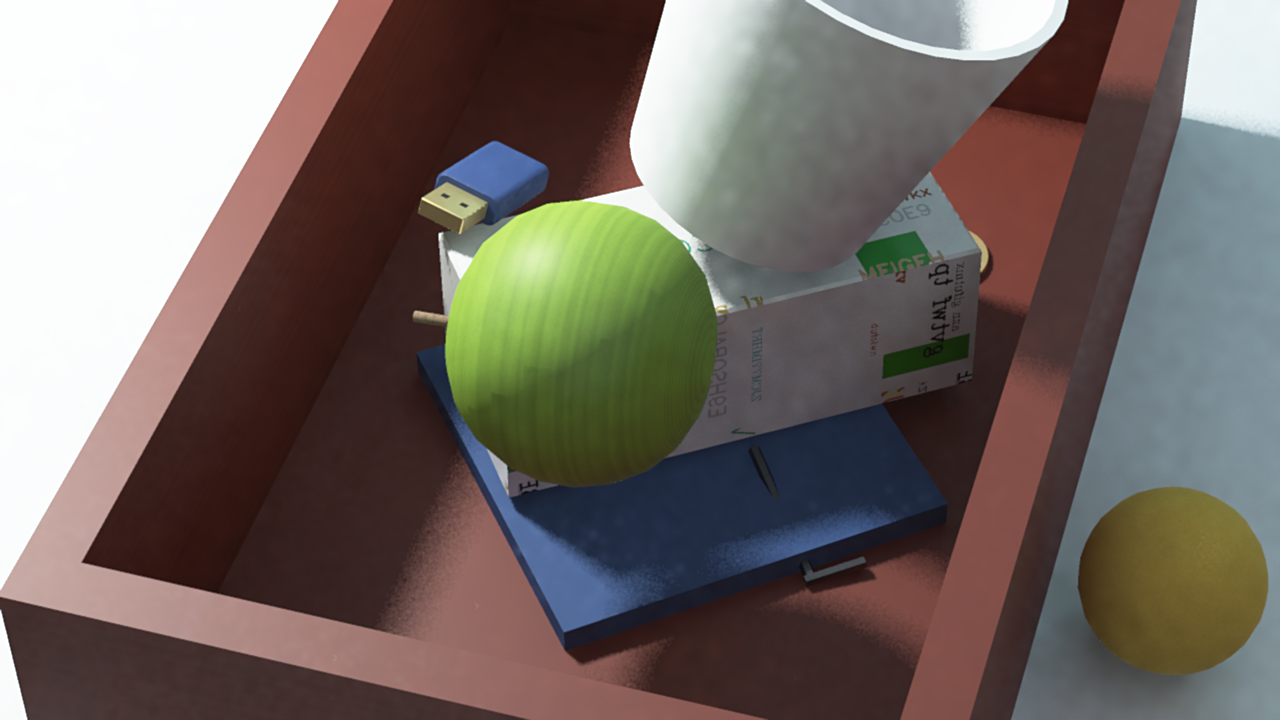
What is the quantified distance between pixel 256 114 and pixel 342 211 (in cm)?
10.0

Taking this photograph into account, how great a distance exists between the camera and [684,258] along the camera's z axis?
709 mm

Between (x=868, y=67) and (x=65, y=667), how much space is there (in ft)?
0.697

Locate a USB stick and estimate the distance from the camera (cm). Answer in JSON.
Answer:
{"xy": [484, 188], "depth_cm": 78.2}

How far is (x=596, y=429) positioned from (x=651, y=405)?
13mm

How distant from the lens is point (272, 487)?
2.602ft

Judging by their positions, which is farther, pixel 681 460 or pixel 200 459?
pixel 681 460

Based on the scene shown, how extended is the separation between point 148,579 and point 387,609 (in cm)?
9.8

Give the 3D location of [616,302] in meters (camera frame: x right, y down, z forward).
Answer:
(-0.005, -0.012, 0.691)

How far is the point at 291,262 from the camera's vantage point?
774mm

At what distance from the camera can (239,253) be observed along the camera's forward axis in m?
0.746

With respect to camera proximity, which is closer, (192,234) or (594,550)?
(594,550)

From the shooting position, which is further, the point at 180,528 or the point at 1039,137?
the point at 1039,137

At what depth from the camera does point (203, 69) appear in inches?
35.71

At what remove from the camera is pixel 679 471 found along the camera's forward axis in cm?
78.5

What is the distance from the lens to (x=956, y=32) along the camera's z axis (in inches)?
30.11

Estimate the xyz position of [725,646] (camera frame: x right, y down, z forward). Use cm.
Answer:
(2.0, 6.6, 75.6)

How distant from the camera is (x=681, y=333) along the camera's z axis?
699 mm
